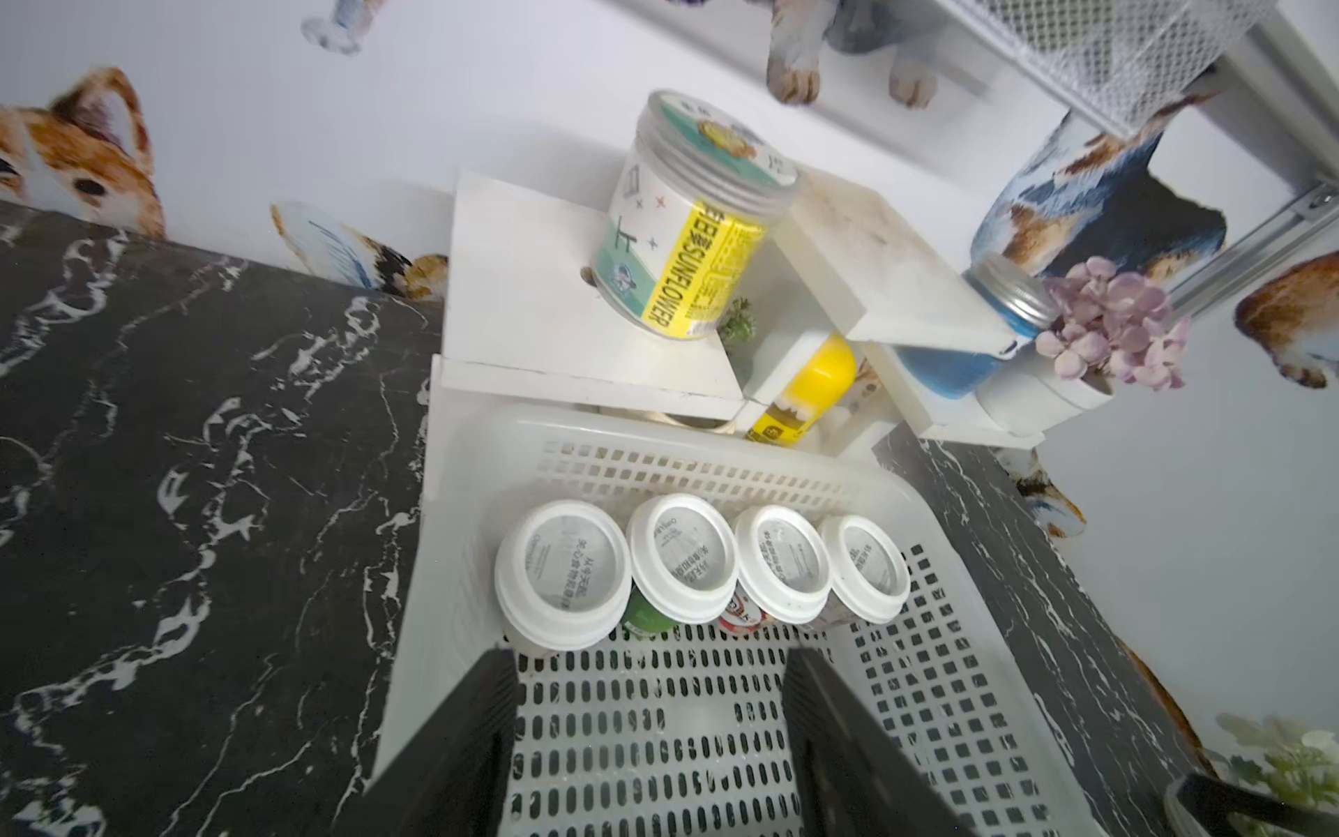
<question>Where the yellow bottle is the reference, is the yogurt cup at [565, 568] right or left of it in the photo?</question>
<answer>left</answer>
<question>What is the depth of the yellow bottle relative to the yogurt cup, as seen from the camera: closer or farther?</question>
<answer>farther</answer>
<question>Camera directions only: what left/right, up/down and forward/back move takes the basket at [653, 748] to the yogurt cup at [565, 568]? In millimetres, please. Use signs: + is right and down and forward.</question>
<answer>(-45, -109, -33)</answer>
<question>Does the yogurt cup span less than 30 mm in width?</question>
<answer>No.</answer>
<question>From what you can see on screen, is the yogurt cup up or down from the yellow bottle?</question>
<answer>down</answer>
